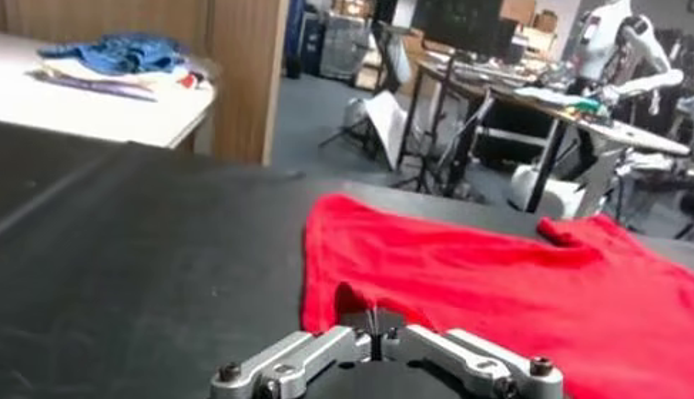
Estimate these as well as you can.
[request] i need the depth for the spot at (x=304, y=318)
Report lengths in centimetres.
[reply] 35.7 centimetres
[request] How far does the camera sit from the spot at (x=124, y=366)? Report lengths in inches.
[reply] 11.2 inches
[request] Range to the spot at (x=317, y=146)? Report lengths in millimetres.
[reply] 3461 millimetres
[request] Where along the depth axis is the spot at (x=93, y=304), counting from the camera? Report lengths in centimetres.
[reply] 32.8 centimetres
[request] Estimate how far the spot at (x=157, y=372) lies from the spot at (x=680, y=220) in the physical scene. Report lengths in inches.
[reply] 158.1 inches
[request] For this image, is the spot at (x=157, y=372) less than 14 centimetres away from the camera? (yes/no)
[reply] No
